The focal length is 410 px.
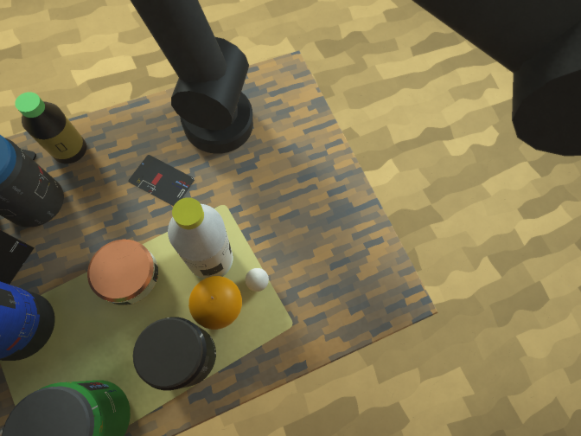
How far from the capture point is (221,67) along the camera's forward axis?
0.531 m

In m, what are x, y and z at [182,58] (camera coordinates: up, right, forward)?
(0.189, -0.128, 0.489)

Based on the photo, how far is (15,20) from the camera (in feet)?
4.836

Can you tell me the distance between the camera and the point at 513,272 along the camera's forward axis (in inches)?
49.54

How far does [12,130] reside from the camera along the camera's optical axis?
132.4cm

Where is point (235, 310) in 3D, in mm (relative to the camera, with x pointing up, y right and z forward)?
(-117, -70, 522)

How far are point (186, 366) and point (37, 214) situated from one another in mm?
317

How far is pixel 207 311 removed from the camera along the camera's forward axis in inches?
19.98

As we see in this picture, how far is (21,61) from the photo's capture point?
4.643 ft

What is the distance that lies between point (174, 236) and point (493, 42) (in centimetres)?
34.5

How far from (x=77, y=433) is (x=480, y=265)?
1171mm

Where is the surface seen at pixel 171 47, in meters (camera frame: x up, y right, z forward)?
(0.196, -0.137, 0.473)

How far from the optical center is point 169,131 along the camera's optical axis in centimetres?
66.0

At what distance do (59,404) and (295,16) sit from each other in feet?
4.957

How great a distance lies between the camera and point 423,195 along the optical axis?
52.35 inches

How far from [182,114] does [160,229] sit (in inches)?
6.64

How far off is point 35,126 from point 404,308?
55.9 centimetres

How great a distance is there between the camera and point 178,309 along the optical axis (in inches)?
22.24
